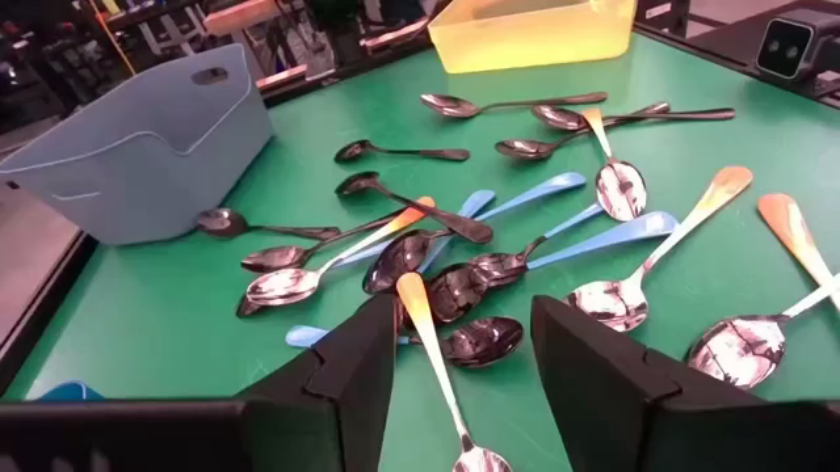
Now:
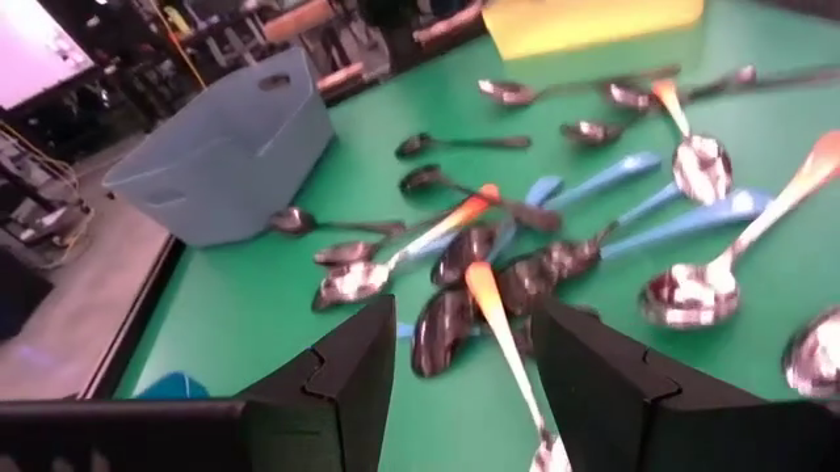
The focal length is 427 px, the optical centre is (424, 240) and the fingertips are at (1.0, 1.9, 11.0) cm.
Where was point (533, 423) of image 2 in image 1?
[456, 431]
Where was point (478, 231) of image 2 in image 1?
[412, 240]
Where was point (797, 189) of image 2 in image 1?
[699, 215]
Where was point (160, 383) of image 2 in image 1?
[54, 393]
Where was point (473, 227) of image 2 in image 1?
[407, 236]
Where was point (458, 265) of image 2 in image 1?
[391, 273]
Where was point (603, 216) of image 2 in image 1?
[531, 231]
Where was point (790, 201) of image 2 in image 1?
[693, 225]
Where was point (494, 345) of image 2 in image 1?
[421, 354]
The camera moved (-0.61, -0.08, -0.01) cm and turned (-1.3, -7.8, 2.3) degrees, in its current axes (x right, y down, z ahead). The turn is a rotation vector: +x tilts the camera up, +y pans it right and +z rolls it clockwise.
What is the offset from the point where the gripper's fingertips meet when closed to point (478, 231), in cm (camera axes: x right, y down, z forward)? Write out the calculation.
Same point in image 1: (412, 240)
Lens distortion: small
With the camera's turn undone = (412, 240) rotated by (1.3, 7.8, -2.3) degrees = (470, 230)
Parallax in x = 470 - 478 = -8 px, too small to triangulate
Estimated depth ~ 32.1 cm
Right of the camera = (x - centre x) * depth / focal length = (478 - 424) * 32.1 / 427 = 4.1 cm
Down from the camera = (y - centre y) * depth / focal length = (231 - 240) * 32.1 / 427 = -0.7 cm
Offset = (right, down, depth) - fingertips = (4.1, -0.7, 32.1) - (1.0, 1.9, 11.0) = (3.1, -2.6, 21.1) cm
Is that point where the fingertips would close? no
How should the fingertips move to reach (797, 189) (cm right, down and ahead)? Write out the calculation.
Same point in image 1: (699, 215)
Lens distortion: small
With the camera's turn undone = (699, 215) rotated by (1.3, 7.8, -2.3) degrees = (789, 189)
Parallax in x = 789 - 797 = -8 px, too small to triangulate
Estimated depth ~ 25.7 cm
Right of the camera ~ 22.8 cm
Down from the camera ~ -3.1 cm
Offset = (right, down, depth) - fingertips = (22.8, -3.1, 25.7) - (1.0, 1.9, 11.0) = (21.8, -5.0, 14.7) cm
Is that point where the fingertips would close? no
